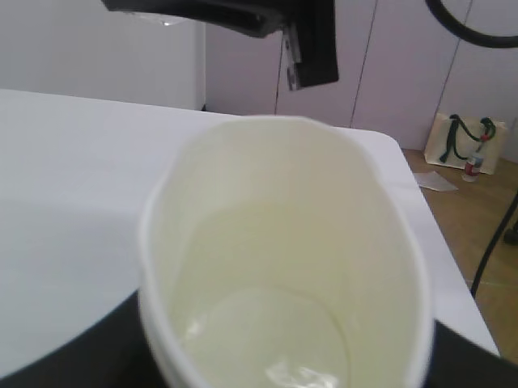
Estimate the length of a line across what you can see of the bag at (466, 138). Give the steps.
Actual size ≈ 25.2 cm
Opposite edges: (461, 168), (470, 118)
Apparent size = √((470 − 461)² + (168 − 118)²) = 51 px
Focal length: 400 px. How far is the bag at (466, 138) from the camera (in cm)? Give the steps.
Depth = focal length × actual size / apparent size = 400 × 25.2 / 51 = 197.6 cm
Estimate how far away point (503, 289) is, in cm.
124.0
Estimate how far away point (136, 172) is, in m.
0.361
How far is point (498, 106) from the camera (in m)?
1.986
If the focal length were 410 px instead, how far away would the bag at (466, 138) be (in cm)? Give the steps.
Depth = focal length × actual size / apparent size = 410 × 25.2 / 51 = 202.6 cm
